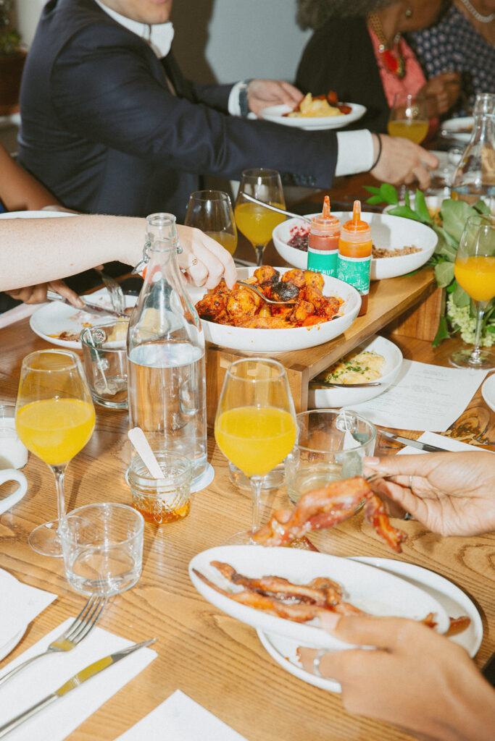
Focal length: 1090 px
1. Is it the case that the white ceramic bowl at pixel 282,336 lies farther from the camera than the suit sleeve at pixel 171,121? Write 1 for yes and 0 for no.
0
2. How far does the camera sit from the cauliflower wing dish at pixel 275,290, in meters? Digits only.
1.44
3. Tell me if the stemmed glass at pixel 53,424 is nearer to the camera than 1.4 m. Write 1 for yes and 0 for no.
1
